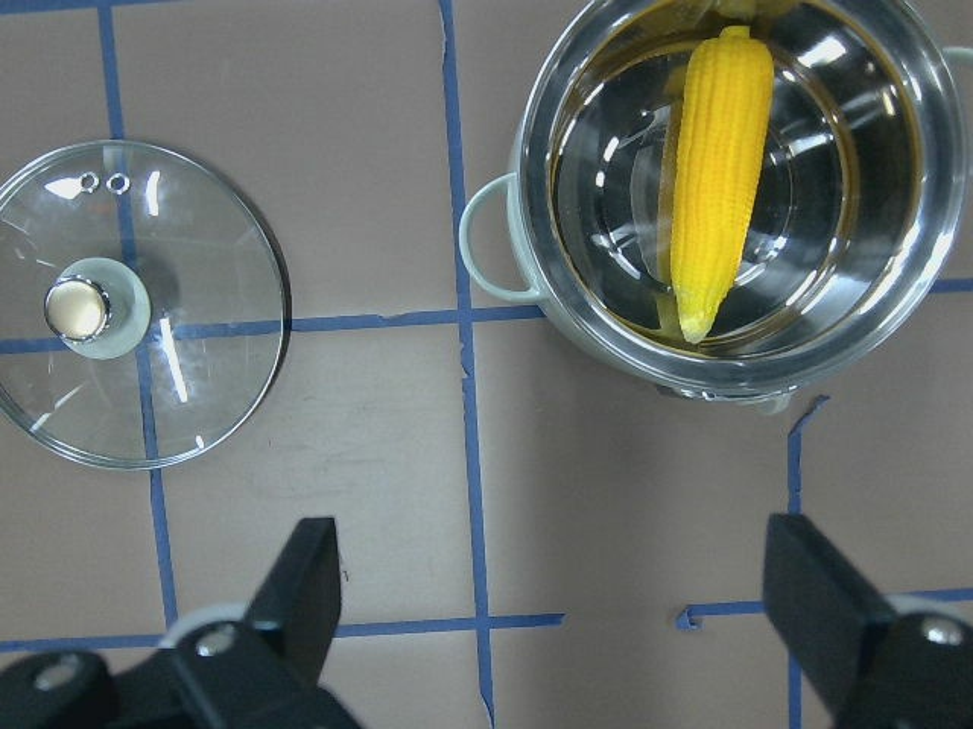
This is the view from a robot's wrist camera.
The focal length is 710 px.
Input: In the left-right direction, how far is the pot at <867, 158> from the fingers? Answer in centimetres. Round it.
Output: 20 centimeters to the right.
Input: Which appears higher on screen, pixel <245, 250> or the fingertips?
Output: Pixel <245, 250>.
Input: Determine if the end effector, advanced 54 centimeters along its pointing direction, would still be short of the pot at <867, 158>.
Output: Nope.
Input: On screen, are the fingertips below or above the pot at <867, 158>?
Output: Below.
